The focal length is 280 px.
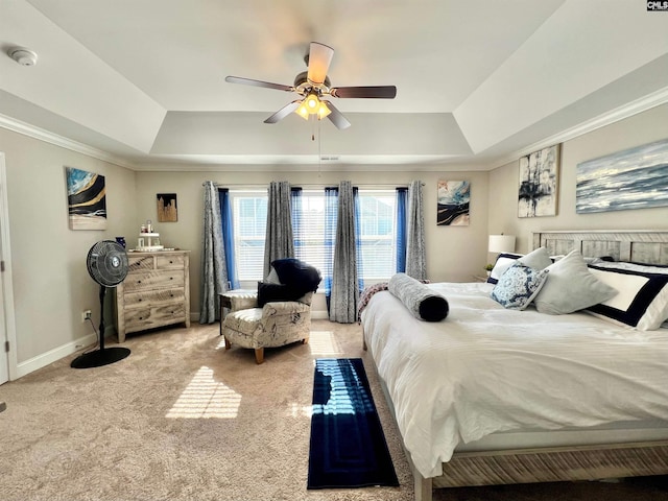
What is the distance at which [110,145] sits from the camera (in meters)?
3.22

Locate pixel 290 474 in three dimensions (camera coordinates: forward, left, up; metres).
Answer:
(1.55, 0.24, -1.26)

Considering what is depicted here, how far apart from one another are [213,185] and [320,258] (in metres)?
1.92

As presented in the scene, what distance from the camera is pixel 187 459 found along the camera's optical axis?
1656 millimetres

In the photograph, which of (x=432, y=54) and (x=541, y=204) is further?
(x=541, y=204)

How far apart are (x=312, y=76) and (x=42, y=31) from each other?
1.81 metres

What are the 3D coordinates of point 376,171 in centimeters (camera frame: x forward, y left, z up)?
(422, -64, 120)

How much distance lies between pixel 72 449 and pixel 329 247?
3219mm

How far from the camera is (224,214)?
13.8 feet

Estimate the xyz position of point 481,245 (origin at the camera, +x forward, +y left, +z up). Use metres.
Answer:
(4.31, -2.30, 0.07)

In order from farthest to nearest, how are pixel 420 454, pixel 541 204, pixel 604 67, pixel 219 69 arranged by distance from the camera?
1. pixel 541 204
2. pixel 219 69
3. pixel 604 67
4. pixel 420 454

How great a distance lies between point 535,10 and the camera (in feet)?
5.79

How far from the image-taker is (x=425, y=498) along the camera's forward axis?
1297 mm

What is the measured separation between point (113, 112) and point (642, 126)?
4.65 m

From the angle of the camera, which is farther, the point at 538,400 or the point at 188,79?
the point at 188,79

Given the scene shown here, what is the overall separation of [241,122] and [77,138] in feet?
5.61

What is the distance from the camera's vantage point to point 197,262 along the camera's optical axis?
4.25 m

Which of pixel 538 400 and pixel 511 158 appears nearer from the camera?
pixel 538 400

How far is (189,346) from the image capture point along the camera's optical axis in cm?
329

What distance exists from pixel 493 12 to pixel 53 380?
15.0ft

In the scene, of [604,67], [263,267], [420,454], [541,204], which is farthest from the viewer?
[263,267]

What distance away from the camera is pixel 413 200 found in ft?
13.5

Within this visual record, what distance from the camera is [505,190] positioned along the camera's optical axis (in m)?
3.86
